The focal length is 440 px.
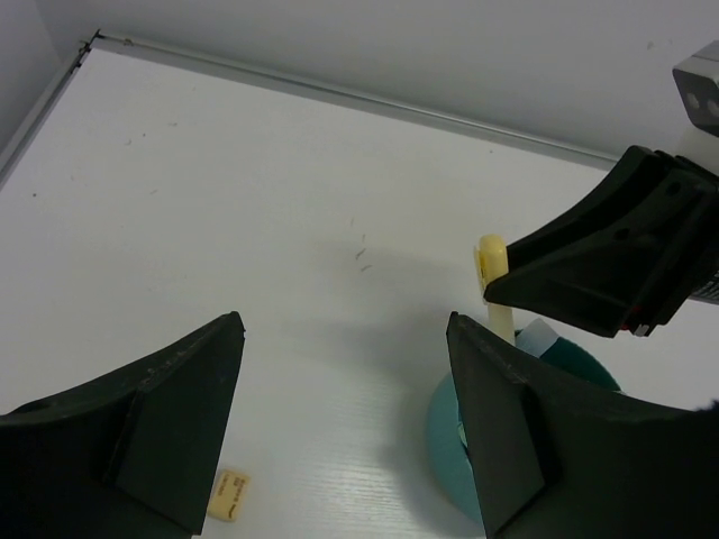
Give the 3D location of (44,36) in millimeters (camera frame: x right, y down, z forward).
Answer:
(-419, -307, 573)

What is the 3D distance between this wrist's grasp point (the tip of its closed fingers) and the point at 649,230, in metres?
0.182

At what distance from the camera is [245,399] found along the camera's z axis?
371 mm

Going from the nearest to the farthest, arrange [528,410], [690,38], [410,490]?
[528,410]
[410,490]
[690,38]

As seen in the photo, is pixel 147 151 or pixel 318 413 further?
pixel 147 151

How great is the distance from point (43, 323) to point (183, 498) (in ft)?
1.135

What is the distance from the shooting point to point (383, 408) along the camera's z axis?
1.287 ft

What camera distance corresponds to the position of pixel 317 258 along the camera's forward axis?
45.1 centimetres

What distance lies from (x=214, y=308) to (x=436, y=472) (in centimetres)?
24.1

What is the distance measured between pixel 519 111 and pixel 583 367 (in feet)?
1.372

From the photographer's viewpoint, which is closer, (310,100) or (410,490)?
(410,490)

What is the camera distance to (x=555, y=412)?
69 millimetres

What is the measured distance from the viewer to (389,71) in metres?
0.598

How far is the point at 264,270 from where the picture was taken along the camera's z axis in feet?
1.419

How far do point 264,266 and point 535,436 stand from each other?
381 mm

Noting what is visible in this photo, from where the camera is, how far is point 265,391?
14.87 inches

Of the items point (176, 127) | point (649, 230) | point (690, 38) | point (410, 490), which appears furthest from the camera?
point (690, 38)

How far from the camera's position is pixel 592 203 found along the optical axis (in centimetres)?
27.0

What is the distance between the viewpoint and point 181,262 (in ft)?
1.370

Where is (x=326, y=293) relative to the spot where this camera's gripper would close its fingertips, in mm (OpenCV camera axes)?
(-30, 5, 286)

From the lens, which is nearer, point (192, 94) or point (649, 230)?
point (649, 230)

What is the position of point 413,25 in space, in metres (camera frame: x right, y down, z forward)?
(0.062, -0.304, 0.542)

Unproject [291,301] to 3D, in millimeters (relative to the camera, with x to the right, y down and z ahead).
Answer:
(-69, 30, 423)

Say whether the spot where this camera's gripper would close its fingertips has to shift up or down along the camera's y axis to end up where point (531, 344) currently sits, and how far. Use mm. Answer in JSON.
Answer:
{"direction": "down", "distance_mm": 39}

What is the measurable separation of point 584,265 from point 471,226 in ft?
0.888

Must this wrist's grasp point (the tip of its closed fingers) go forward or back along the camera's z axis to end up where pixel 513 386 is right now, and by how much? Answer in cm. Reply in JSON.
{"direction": "back", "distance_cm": 6.2}

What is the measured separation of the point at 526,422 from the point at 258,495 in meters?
0.317
